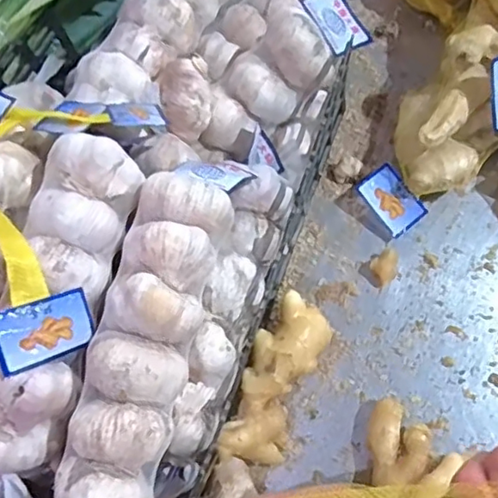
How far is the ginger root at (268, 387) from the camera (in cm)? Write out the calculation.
Endpoints: (294, 290), (228, 458)
Actual size ≈ 15.1 cm
Size in the image = √((294 − 228)² + (458 − 290)²) = 180 px
Focal length ≈ 600 px
Distance from the camera = focal length × actual size ÷ size in the image = 600 × 15.1 ÷ 180 = 50.3 cm
